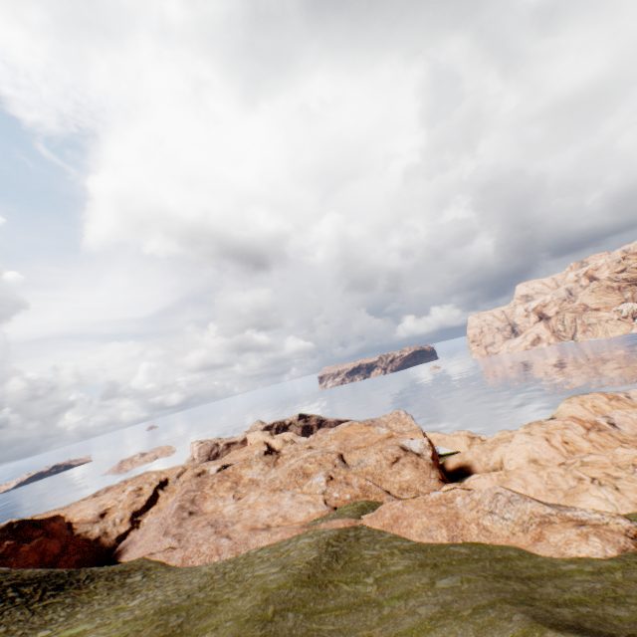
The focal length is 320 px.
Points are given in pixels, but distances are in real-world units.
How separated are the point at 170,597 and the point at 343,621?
44.0 ft

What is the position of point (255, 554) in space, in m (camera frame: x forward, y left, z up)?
(25.80, 5.12, -19.15)

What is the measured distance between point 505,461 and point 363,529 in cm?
1749

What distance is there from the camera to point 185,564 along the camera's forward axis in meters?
28.7

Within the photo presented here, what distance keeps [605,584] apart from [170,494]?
65.0 meters

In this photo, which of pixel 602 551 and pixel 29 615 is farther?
pixel 29 615

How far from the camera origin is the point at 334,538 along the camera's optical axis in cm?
2417

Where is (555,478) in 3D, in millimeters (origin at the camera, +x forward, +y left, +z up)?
(24594, -18330, -12335)

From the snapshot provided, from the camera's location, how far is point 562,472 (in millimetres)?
24938

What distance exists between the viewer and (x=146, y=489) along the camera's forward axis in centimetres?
6162

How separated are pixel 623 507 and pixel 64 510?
82469 mm

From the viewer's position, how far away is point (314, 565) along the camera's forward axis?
19.4 meters

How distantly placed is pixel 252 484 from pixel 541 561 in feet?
140

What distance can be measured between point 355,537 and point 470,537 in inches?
319

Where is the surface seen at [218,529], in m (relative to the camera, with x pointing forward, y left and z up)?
(33.25, 10.44, -21.98)

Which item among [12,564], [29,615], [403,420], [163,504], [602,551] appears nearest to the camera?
[602,551]

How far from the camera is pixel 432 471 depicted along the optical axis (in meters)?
38.5

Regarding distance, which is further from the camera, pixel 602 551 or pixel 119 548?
pixel 119 548

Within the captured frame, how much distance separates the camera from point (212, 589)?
19.8 m

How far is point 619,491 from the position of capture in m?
21.5

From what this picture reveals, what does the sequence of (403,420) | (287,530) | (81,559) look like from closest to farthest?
(287,530), (81,559), (403,420)

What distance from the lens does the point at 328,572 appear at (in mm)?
18203

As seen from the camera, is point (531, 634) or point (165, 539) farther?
point (165, 539)
